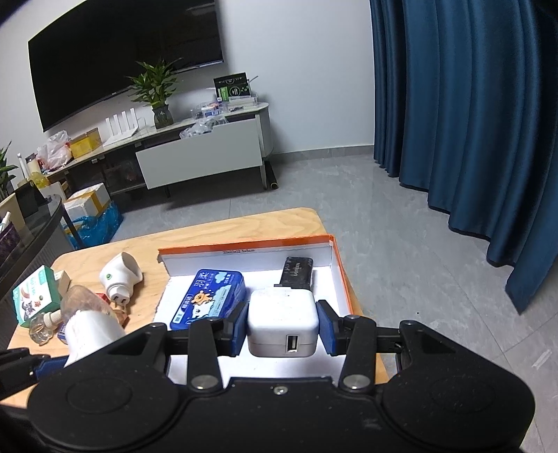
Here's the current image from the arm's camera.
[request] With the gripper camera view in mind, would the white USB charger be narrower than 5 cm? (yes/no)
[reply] Yes.
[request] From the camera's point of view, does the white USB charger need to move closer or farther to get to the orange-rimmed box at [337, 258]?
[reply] Farther.
